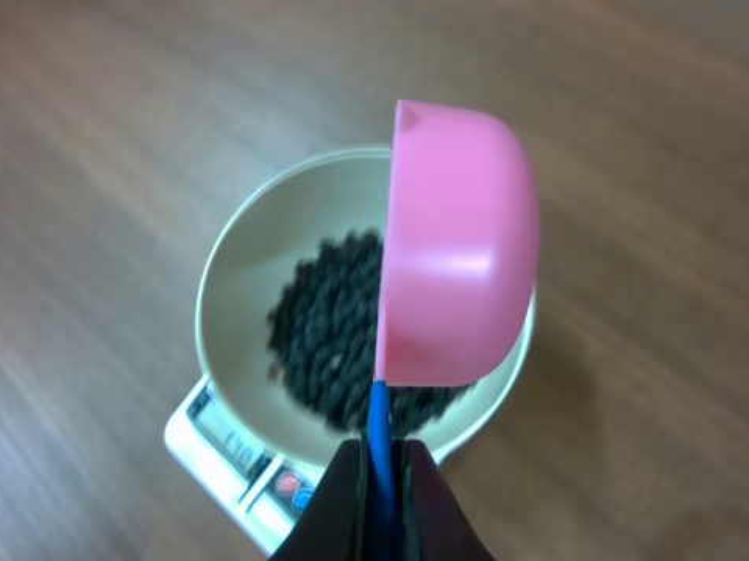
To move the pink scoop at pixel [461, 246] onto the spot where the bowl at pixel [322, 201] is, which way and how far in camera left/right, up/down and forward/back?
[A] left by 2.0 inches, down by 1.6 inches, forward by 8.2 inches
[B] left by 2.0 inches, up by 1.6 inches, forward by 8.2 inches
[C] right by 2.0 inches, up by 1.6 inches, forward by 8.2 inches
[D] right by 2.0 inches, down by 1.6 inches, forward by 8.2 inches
[B]

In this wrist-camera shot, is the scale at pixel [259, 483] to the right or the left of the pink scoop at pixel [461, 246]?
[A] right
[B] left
[B]

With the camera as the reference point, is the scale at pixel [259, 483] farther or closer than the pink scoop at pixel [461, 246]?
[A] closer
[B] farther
[B]

